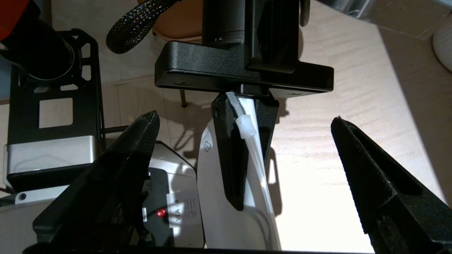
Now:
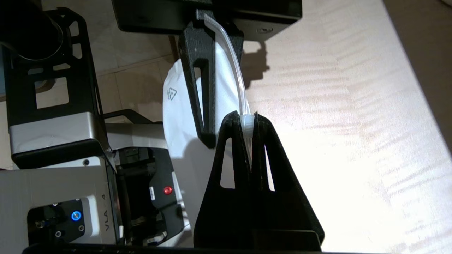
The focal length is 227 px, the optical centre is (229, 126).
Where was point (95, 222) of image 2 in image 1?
hidden
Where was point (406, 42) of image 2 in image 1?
[413, 105]
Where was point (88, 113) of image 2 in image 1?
[91, 137]
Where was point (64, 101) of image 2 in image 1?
[68, 122]
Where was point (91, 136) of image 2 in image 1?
[91, 160]
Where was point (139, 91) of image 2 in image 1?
[140, 105]
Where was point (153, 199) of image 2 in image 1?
[145, 221]
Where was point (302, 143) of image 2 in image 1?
[310, 200]
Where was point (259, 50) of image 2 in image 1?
hidden
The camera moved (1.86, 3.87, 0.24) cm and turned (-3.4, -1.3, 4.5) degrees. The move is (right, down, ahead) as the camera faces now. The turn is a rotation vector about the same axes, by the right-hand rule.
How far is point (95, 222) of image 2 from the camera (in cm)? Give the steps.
Same point in image 1: hidden, so can't triangulate
Estimated depth ~ 35.3 cm
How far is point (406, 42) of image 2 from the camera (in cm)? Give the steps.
Same point in image 1: (413, 105)
Lens distortion: small
With the camera's turn undone = (413, 105) rotated by (3.4, 1.3, -4.5) degrees = (421, 76)
Shift in y = 76 - 42 = 34 px
Pixels from centre = 76 - 126 = -50 px
Depth = (focal length * move down - pixels from centre * move ahead) / shift = (227 * 3.87 - (-50) * 0.24) / 34 = (878.49 - (-12)) / 34 = 890.49 / 34 = 26.2 cm
